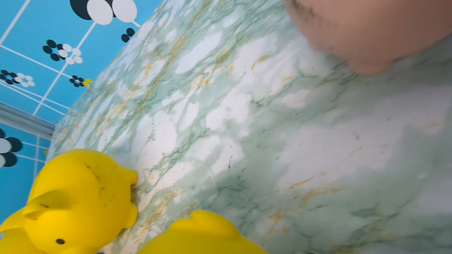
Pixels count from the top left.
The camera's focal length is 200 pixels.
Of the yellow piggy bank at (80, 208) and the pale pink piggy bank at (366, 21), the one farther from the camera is the yellow piggy bank.
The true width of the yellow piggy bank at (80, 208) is 4in.
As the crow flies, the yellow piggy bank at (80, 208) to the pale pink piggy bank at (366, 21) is 10in.
